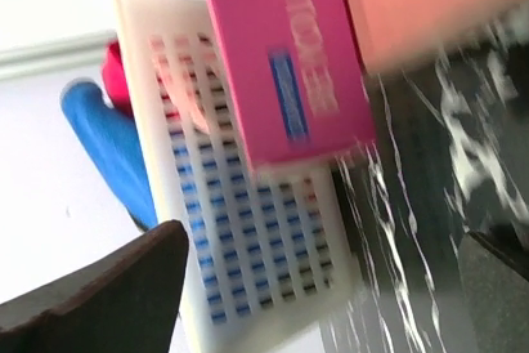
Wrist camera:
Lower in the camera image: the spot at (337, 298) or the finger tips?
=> The spot at (337, 298)
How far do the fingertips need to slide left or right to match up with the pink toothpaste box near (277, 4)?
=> Left 1.1 centimetres
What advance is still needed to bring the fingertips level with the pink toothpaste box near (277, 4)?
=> 4.9 centimetres
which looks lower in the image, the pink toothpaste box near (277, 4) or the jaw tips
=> The jaw tips
